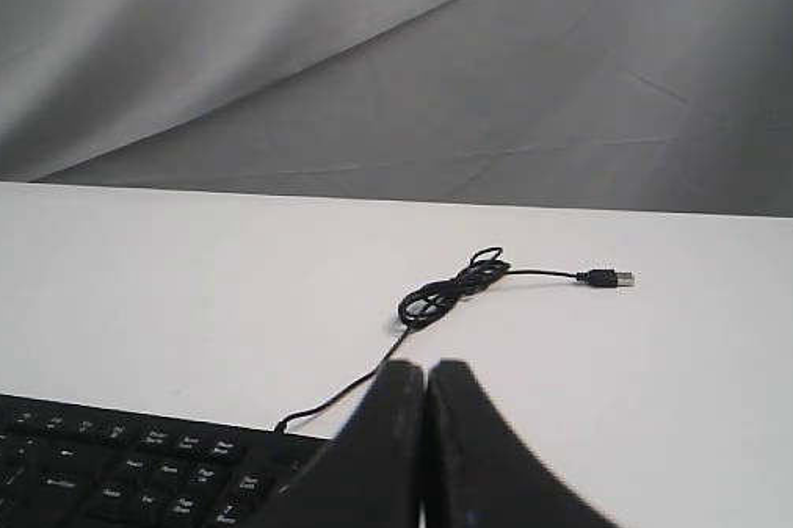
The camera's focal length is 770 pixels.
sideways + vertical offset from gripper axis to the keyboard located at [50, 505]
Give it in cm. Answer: left 16.9 cm, down 17.0 cm
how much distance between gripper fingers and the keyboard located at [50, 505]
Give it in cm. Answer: 31.2 cm
